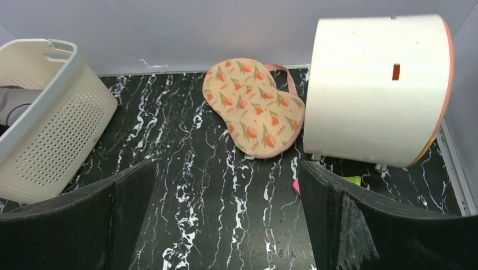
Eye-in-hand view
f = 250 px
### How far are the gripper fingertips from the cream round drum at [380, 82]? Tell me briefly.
It measures 262 mm.

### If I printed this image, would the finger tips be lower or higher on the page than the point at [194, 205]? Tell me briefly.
In the image, the finger tips appear higher than the point at [194, 205].

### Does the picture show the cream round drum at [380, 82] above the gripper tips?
Yes.

